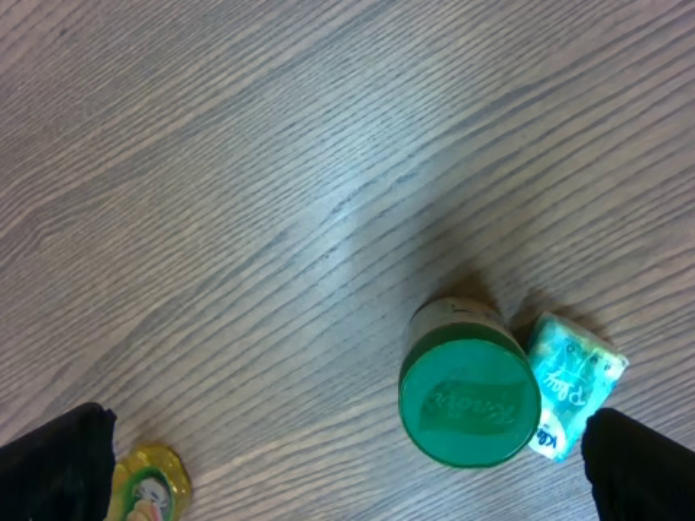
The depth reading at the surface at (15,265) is 334 mm.
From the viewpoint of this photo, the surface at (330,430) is 318 mm away.
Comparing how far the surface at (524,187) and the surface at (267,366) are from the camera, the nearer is the surface at (524,187).
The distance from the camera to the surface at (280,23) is 280 mm.
